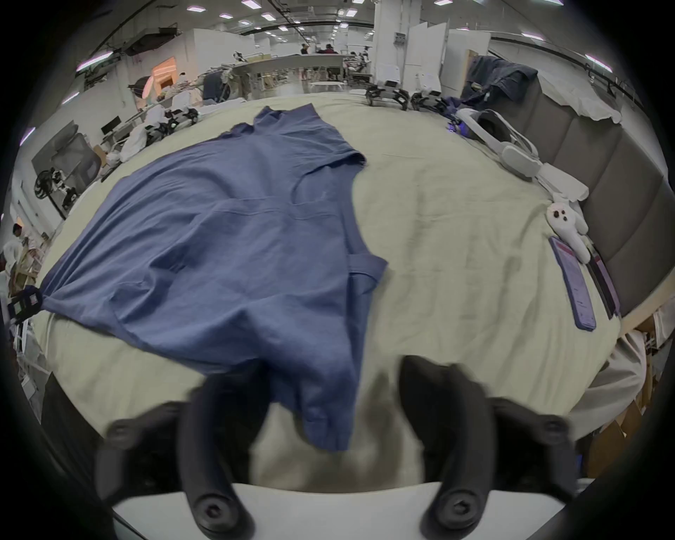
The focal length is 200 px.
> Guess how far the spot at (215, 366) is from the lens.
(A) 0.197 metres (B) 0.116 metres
(B) 0.116 metres
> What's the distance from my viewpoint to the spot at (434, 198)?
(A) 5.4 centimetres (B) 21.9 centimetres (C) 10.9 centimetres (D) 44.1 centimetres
(B) 21.9 centimetres
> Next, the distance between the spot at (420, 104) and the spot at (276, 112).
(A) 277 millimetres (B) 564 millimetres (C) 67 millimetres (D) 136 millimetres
(B) 564 millimetres
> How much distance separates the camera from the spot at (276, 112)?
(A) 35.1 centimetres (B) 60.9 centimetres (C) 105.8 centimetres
(A) 35.1 centimetres
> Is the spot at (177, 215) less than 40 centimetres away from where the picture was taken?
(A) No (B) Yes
(B) Yes
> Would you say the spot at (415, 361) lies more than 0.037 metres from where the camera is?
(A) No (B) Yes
(B) Yes
